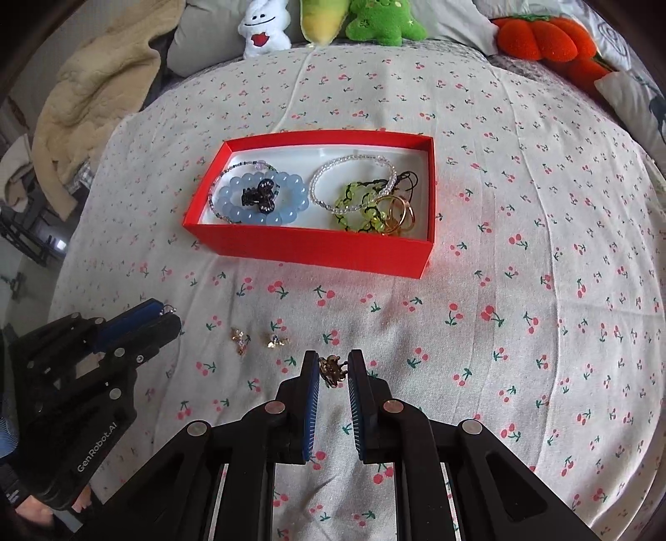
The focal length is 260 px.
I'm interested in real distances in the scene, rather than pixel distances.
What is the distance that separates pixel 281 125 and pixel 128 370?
29.5cm

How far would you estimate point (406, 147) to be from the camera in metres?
0.166

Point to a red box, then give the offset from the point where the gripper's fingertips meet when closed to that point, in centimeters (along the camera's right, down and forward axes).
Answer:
[316, 249], offset (-1.3, -6.5, 3.7)

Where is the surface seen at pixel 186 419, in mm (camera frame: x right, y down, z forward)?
(-117, 101, 161)

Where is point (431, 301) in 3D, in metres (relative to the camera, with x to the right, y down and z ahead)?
(0.068, 0.006, 0.172)

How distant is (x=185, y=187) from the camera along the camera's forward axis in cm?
25.3

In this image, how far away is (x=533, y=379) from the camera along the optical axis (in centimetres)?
13.4

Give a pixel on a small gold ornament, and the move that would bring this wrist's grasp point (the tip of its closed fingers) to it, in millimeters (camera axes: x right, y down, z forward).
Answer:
[333, 370], offset (-2, 1, -7)

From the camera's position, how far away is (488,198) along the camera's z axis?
0.185 meters

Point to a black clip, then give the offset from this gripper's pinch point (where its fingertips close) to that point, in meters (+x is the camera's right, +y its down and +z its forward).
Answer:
[258, 195], offset (-0.054, -0.105, 0.037)

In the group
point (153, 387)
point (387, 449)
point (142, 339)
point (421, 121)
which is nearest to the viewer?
point (387, 449)

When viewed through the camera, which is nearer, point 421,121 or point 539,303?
point 539,303

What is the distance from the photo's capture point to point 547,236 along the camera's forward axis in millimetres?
166

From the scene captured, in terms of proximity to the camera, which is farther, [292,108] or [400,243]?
[292,108]

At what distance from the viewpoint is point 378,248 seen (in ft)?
0.488

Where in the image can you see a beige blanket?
(96, 96)

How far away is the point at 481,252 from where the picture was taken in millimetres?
177

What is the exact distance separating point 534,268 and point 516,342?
68 millimetres

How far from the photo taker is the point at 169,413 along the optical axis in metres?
0.164

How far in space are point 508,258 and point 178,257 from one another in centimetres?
29.6

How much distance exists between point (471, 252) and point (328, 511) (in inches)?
8.37
